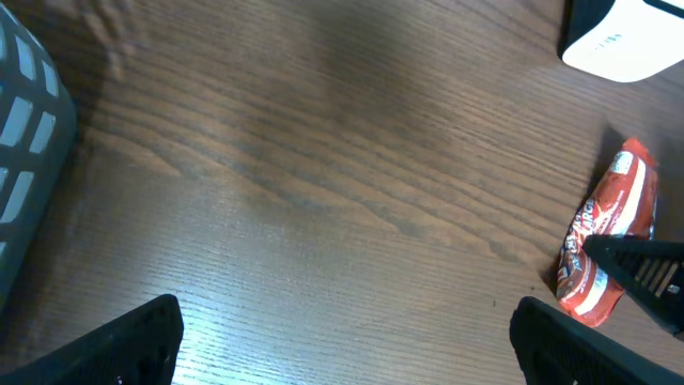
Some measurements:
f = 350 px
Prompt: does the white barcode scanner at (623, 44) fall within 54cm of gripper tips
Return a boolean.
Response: True

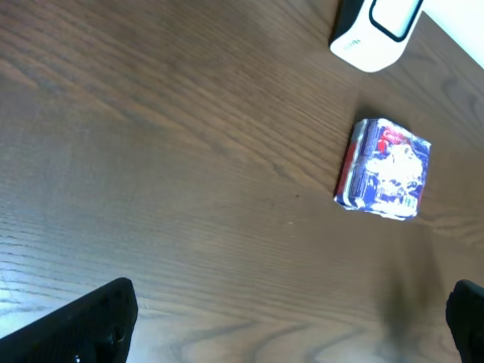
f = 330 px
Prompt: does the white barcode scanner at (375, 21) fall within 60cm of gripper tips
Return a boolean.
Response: True

